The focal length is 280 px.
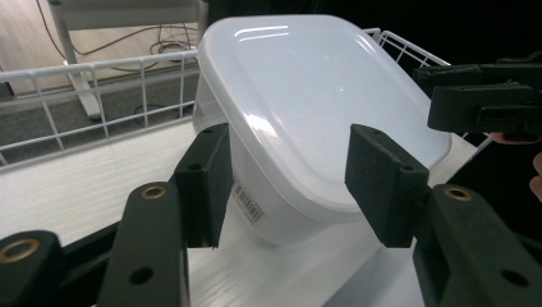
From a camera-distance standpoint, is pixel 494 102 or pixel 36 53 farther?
pixel 36 53

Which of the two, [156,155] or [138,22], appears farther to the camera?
[138,22]

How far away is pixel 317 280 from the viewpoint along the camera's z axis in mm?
332

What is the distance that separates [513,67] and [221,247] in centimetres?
31.3

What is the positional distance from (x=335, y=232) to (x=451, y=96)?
0.28m

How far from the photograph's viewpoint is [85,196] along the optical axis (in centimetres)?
35.0

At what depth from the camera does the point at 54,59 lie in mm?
1518

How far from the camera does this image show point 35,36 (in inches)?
63.51

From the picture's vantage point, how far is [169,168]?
41.0 cm

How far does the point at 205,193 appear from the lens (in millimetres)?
82

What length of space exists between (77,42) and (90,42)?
0.215 feet

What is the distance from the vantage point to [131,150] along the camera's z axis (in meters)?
0.42

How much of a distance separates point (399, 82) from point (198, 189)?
30.6cm

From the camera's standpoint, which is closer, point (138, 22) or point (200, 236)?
point (200, 236)

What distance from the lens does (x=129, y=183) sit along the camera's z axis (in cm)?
37.9

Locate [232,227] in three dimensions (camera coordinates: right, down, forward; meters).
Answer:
(-0.050, 0.094, 0.356)

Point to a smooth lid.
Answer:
(320,96)

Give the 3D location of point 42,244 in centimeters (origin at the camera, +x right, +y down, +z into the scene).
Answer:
(-4.7, 1.9, 5.7)
